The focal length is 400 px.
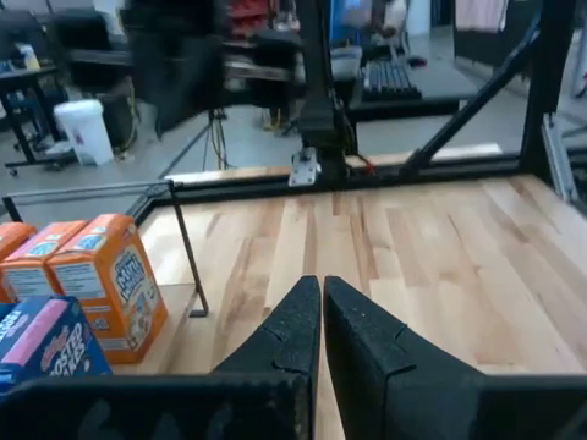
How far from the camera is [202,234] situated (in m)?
0.678

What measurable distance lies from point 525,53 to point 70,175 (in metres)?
4.082

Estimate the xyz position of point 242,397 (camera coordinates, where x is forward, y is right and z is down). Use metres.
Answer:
(0.035, -0.005, 0.016)

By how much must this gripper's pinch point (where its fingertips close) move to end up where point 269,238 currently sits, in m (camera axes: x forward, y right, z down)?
(0.528, -0.047, 0.011)

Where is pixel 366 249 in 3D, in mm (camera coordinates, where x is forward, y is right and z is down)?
(575, 104, 43)

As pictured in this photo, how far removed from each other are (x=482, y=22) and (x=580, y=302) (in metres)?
5.687

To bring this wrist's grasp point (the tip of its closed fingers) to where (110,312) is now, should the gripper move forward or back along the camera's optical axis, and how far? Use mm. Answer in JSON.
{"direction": "forward", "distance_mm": 229}

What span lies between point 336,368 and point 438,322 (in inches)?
15.11

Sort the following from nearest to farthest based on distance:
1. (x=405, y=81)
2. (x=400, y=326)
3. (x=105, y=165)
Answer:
(x=400, y=326)
(x=405, y=81)
(x=105, y=165)

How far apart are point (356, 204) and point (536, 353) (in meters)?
0.380

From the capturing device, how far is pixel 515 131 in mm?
3095

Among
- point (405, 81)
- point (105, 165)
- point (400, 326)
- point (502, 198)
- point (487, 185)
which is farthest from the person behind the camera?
point (105, 165)

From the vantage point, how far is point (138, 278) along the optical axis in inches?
14.90

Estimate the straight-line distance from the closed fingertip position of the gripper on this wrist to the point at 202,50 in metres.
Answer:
0.242

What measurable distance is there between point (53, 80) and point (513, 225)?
15.248 feet

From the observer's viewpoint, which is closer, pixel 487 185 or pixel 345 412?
pixel 345 412

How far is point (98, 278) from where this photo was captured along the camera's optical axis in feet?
1.059

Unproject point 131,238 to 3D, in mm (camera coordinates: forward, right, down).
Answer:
(371, -154, 18)

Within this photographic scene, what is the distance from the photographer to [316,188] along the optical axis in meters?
0.769

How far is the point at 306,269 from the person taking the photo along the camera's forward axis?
54.9cm

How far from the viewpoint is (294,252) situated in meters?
0.592

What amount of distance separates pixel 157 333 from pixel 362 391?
37.8 centimetres

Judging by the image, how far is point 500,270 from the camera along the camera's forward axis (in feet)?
1.630

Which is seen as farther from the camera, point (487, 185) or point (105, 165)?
point (105, 165)

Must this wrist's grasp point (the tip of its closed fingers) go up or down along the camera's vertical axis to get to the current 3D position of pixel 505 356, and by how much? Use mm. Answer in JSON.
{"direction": "down", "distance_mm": 111}

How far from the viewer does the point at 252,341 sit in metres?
0.068

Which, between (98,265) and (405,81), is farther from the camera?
(405,81)
